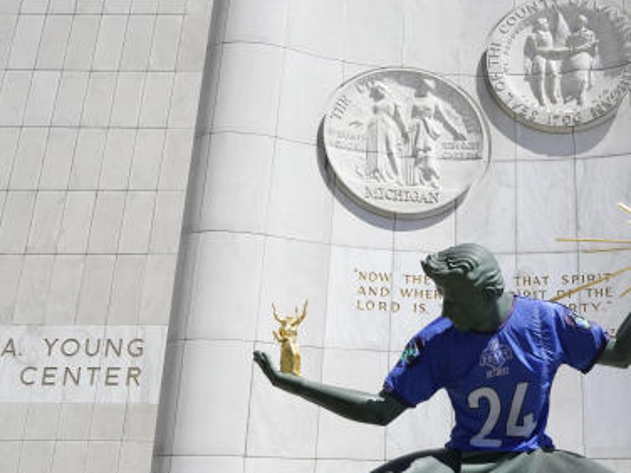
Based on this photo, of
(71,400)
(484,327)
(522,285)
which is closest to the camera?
(484,327)

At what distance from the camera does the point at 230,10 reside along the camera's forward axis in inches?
576

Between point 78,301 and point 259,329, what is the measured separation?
7.34 metres

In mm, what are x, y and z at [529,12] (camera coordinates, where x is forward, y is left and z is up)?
(14284, -4232, 4460)

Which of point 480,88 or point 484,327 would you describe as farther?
point 480,88

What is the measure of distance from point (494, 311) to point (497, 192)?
551 centimetres

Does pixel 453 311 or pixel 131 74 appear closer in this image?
pixel 453 311

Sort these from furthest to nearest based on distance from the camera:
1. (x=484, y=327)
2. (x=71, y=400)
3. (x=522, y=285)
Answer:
1. (x=71, y=400)
2. (x=522, y=285)
3. (x=484, y=327)

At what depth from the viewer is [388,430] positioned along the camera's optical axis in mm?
12385

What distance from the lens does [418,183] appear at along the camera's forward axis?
1353cm

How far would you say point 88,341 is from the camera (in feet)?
59.6

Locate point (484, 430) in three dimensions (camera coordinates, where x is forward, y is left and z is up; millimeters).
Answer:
(8712, -2040, -2362)

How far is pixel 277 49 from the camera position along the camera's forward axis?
14.2 metres

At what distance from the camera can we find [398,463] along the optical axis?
9.23m

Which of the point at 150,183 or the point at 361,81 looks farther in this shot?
the point at 150,183

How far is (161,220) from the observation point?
62.5ft

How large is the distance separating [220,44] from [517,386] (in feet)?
29.3

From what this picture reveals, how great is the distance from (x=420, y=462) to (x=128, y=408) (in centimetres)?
983

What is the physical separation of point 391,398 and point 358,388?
3.80 m

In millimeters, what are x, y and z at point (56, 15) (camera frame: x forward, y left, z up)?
(21676, 6272, 5619)

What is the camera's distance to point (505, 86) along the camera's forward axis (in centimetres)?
1391

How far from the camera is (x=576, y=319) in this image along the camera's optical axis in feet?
27.6

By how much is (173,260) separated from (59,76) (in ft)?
19.3
